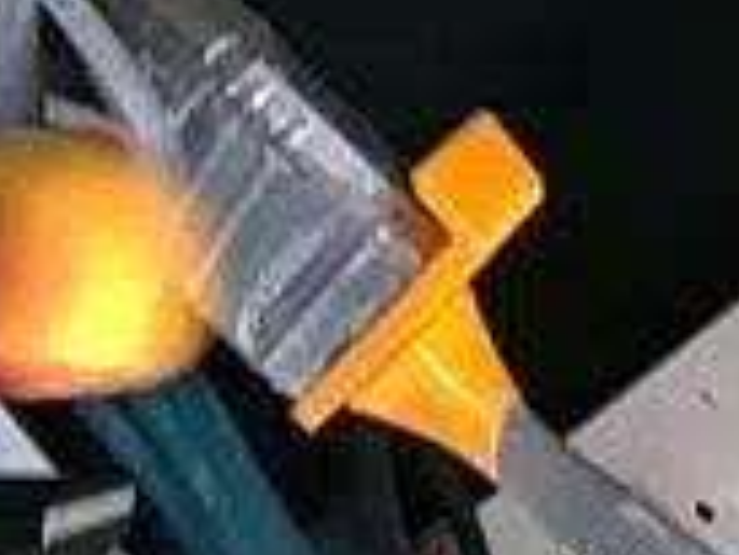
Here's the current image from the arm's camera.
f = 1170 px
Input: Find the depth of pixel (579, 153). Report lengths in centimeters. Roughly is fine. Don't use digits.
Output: thirty-two centimetres
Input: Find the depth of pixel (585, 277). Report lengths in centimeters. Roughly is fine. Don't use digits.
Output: thirty-three centimetres
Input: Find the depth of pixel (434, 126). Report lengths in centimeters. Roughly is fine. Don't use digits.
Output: thirty-five centimetres
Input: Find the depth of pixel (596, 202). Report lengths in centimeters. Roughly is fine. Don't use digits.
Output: thirty-two centimetres
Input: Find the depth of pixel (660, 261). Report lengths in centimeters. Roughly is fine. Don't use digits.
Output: thirty-one centimetres
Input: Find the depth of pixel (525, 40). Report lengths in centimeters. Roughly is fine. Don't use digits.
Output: thirty-two centimetres
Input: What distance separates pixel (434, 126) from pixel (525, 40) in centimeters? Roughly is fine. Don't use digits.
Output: four centimetres
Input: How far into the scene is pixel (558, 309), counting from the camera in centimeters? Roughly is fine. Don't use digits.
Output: thirty-four centimetres
